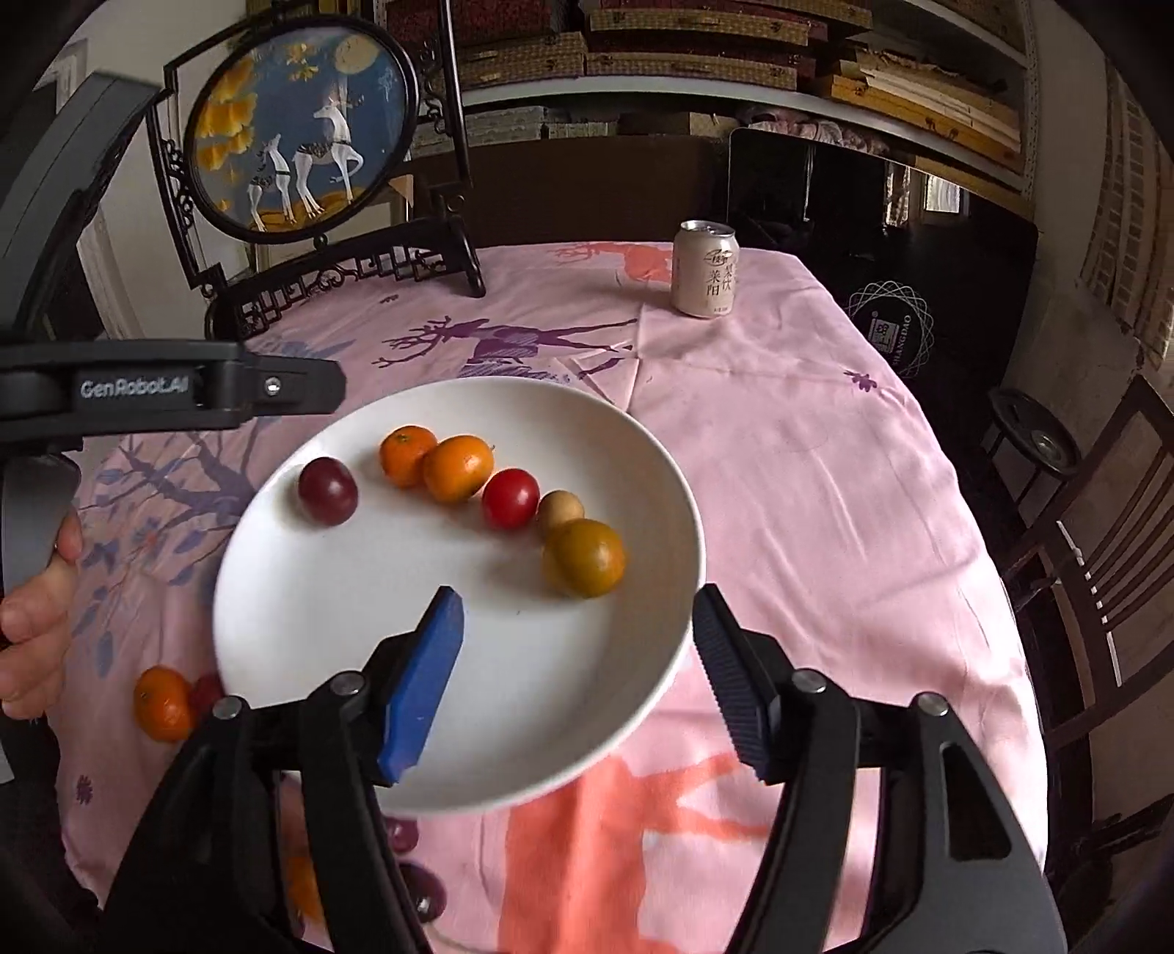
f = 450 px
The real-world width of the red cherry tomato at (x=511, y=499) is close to 1.2 inches.
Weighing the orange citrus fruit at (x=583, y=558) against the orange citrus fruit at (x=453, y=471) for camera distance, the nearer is the orange citrus fruit at (x=583, y=558).
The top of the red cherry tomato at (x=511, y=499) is 1.3 inches above the tabletop.
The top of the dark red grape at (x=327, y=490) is 1.9 inches above the tabletop.
